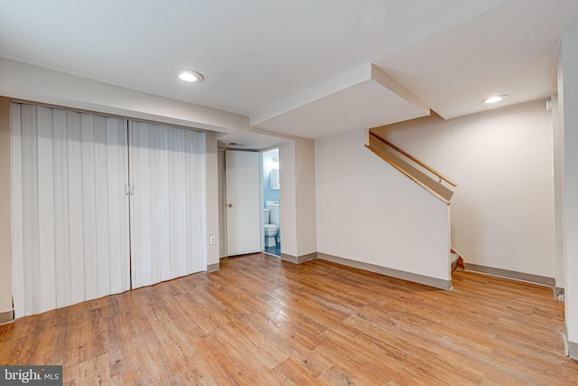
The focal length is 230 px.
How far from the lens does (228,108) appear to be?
2.92 metres

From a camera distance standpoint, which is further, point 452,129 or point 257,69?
point 452,129

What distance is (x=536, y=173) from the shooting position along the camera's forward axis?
2.78m

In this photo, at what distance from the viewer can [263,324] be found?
6.59 ft

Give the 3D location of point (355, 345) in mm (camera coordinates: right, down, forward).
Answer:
(490, 1126, 1720)

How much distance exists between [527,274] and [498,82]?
2.31 m

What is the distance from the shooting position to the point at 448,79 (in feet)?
7.02

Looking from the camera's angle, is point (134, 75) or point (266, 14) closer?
point (266, 14)

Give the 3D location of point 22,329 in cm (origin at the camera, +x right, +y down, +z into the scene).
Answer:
(-226, 116, 197)

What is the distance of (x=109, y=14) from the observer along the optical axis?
137 centimetres

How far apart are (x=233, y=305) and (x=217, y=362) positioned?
0.81 m

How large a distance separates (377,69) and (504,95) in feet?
5.59

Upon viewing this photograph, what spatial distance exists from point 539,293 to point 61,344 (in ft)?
14.8

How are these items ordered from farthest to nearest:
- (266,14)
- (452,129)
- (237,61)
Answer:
(452,129)
(237,61)
(266,14)

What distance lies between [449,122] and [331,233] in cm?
241

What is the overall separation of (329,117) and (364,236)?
1.80 meters

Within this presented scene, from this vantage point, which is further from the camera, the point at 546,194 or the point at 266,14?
the point at 546,194

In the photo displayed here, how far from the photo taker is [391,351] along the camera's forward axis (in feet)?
5.43

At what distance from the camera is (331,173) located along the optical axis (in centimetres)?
387

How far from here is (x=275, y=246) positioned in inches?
200

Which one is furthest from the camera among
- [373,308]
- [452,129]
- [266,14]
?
[452,129]

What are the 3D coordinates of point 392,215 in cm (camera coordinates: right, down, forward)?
(140, 31, 317)

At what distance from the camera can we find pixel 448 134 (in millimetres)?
3434
